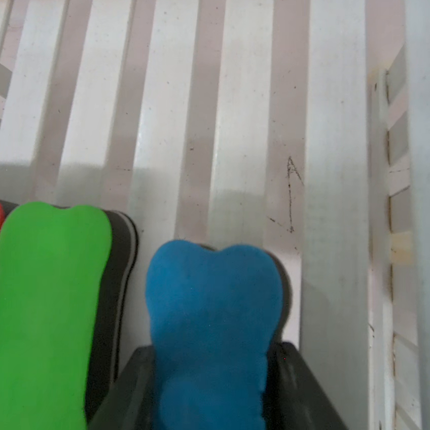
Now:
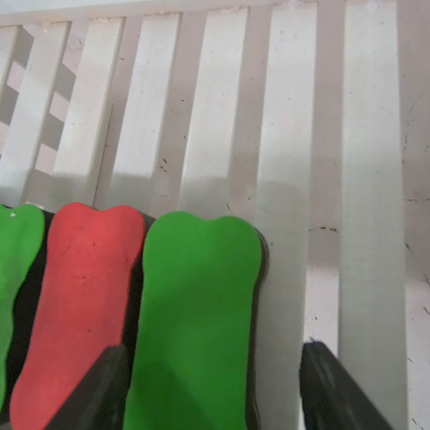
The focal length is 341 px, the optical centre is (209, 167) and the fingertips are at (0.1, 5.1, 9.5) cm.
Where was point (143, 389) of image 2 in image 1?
out of view
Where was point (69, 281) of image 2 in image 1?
out of view
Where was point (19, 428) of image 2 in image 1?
out of view
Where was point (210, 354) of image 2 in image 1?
[55, 346]
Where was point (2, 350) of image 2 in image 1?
out of view
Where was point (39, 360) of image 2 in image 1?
out of view
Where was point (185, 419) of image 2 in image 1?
[26, 413]
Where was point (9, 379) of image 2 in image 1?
out of view
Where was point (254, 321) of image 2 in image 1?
[109, 309]
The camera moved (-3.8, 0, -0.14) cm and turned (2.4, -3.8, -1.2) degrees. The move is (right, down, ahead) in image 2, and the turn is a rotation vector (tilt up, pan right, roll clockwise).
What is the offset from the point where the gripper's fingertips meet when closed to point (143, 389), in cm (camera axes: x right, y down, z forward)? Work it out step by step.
Same point in image 1: out of view, so can't triangulate
Estimated depth ≈ 9.9 cm
Right of the camera ≈ -1.9 cm
Down from the camera ≈ 6.0 cm
From the fingertips = (right, down, depth) - fingertips = (-1.9, 6.0, 9.9) - (0.1, 5.1, 9.5) = (-2.0, 0.9, 0.4) cm
Between the fingers? maybe
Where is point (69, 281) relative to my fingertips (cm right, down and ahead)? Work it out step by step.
Same point in image 1: out of view, so can't triangulate
Estimated depth ≈ 11.5 cm
Right of the camera ≈ -4.7 cm
Down from the camera ≈ 3.6 cm
From the fingertips = (right, down, depth) - fingertips = (-4.7, 3.6, 11.5) - (0.1, 5.1, 9.5) = (-4.8, -1.5, 2.0) cm
Between the fingers? no
